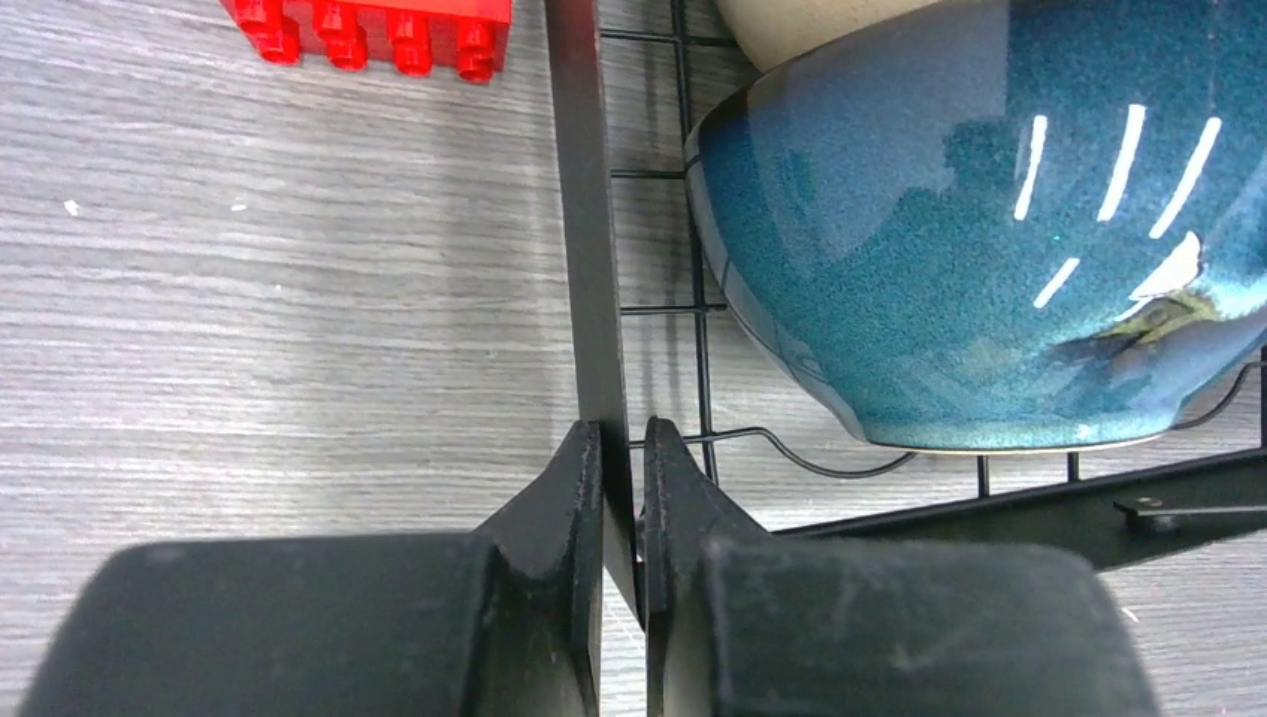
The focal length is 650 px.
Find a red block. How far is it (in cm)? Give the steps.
Pixel: (411, 33)
Endpoints: (251, 41), (505, 41)
Size in pixels = 505 - 251 = 254 px
True size: about 6.1 cm
Depth = focal length * true size / size in pixels = 650 * 6.1 / 254 = 15.6 cm
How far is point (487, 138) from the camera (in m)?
0.18
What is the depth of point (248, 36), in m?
0.15
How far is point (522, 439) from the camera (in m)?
0.19
